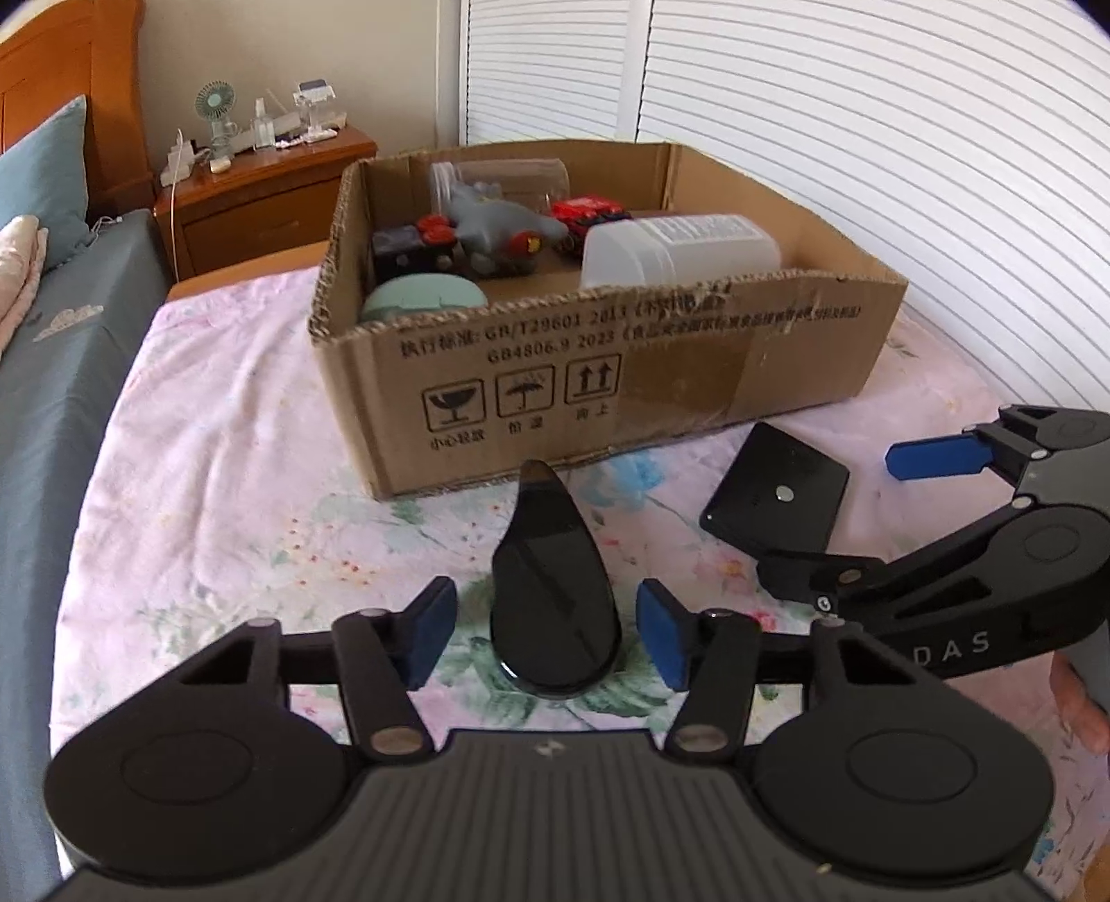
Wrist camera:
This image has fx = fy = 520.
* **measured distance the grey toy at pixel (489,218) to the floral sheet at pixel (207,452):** 0.185 m
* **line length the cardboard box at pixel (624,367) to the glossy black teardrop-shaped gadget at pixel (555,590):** 0.081 m
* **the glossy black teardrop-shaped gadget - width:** 0.034 m
